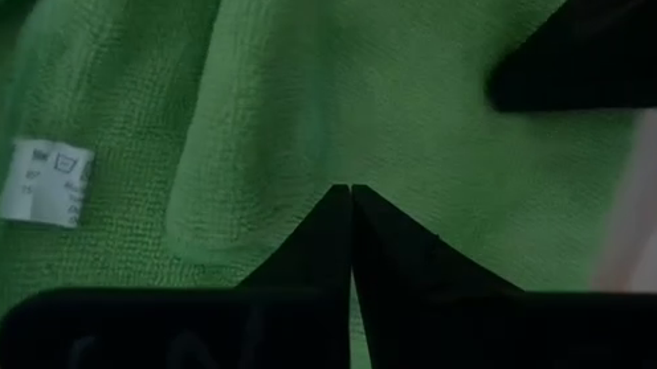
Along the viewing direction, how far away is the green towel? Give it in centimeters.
Its depth is about 12.5cm.
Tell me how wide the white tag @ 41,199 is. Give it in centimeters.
Something like 2.1cm.
